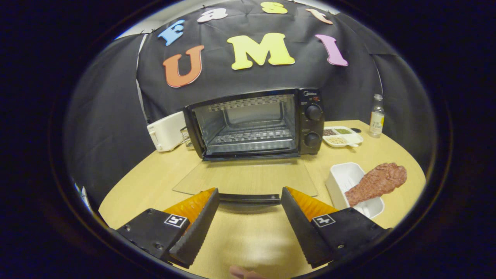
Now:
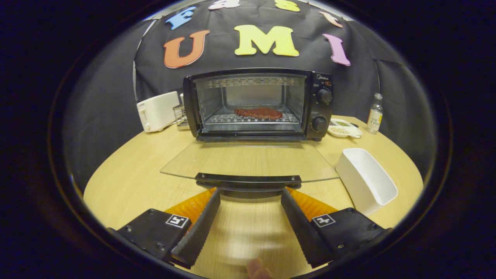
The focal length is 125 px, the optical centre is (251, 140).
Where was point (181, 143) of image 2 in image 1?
[190, 163]
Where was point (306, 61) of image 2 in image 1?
[303, 68]
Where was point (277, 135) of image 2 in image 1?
[273, 153]
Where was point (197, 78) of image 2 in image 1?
[195, 107]
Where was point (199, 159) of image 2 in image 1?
[205, 178]
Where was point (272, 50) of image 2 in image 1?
[267, 61]
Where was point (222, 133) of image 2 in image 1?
[224, 154]
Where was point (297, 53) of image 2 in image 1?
[292, 61]
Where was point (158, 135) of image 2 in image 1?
[170, 154]
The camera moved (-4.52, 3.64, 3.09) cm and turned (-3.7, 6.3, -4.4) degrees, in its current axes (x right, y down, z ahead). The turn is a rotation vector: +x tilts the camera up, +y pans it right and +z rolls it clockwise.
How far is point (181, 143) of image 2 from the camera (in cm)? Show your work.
In image 1: (190, 163)
Lens distortion: too large to triangulate
Estimated depth ≈ 33.7 cm
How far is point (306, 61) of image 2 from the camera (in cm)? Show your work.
In image 1: (303, 68)
Lens distortion: too large to triangulate
Estimated depth ≈ 52.7 cm
